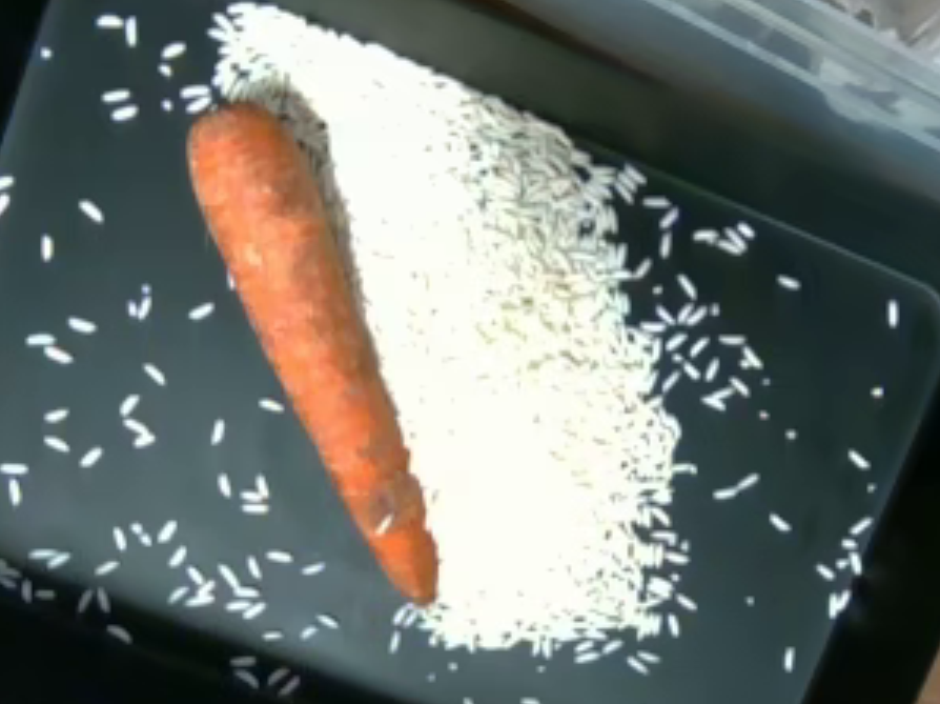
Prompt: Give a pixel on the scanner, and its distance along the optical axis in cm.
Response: I can't spot any scanner.

Prompt: What size is the carrot along its longest edge? Reply in plain English.
Response: At its longest, the carrot measures roughly 13.1 cm.

